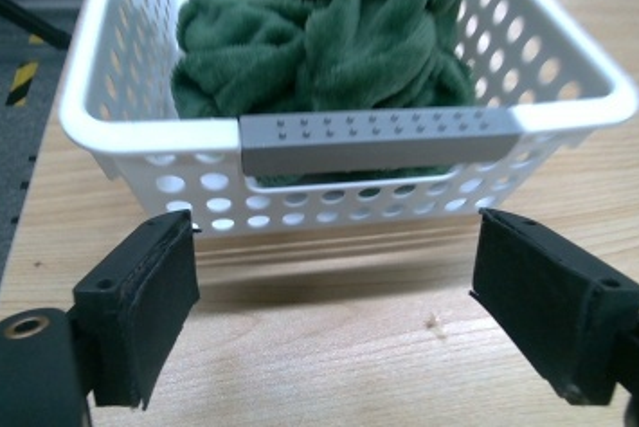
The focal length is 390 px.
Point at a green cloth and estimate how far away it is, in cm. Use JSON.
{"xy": [288, 53], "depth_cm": 15.9}
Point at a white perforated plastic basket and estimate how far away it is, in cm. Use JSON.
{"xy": [557, 90], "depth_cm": 14.7}
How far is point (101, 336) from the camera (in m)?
0.066
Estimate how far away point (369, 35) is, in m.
0.136
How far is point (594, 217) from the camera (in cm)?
19.0
